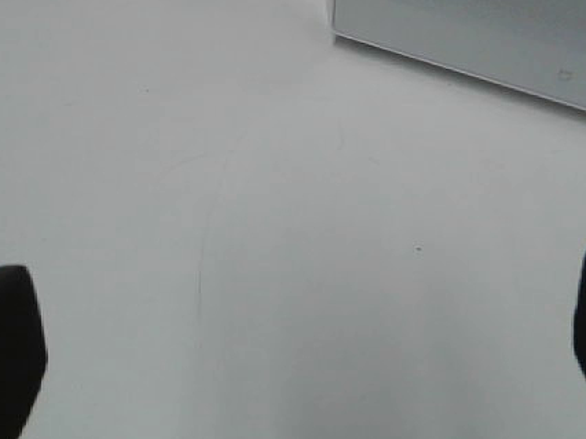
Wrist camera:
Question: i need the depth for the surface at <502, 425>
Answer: 35.8 centimeters.

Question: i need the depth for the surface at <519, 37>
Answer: 44.8 centimeters.

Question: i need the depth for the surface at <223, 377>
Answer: 37.2 centimeters.

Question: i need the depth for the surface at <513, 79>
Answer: 48.1 centimeters.

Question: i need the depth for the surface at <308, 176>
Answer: 45.2 centimeters.

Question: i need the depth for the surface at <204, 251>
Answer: 41.9 centimeters.

